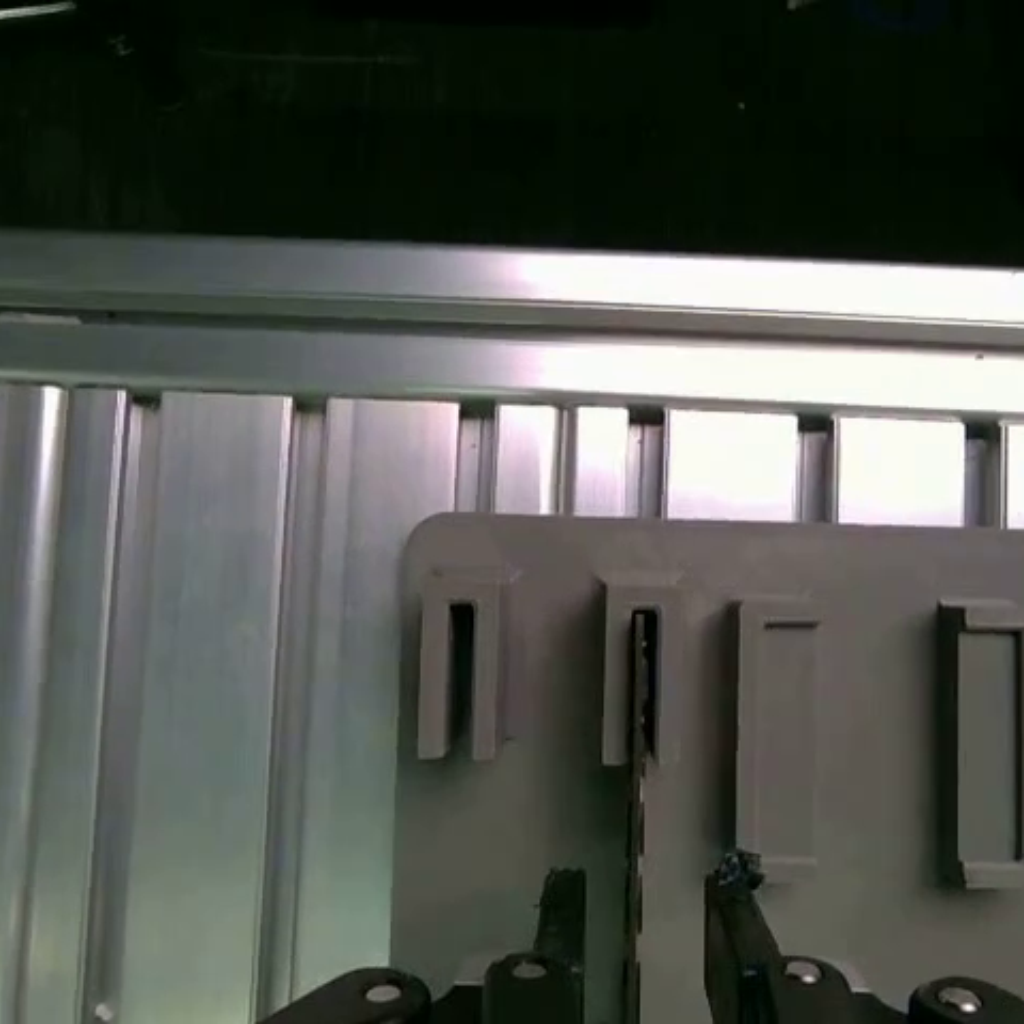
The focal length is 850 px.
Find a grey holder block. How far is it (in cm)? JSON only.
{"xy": [993, 673], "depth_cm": 18.0}
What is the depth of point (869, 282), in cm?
19.8
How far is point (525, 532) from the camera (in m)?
0.19
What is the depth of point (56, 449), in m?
0.20
